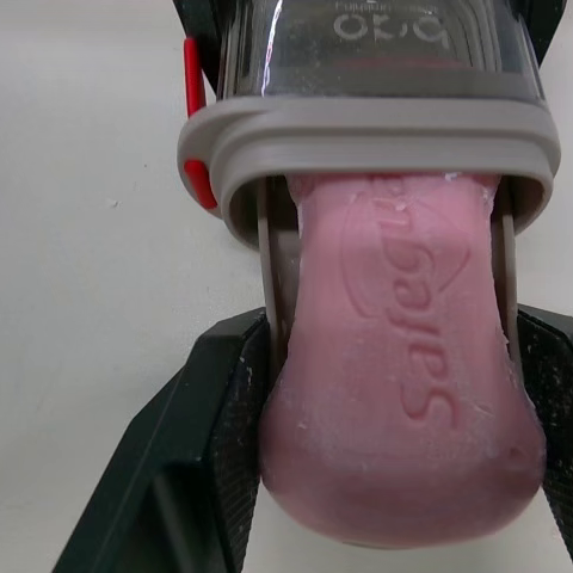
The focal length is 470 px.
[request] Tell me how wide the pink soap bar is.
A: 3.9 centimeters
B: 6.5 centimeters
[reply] A
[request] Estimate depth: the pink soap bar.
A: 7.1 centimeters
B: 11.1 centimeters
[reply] A
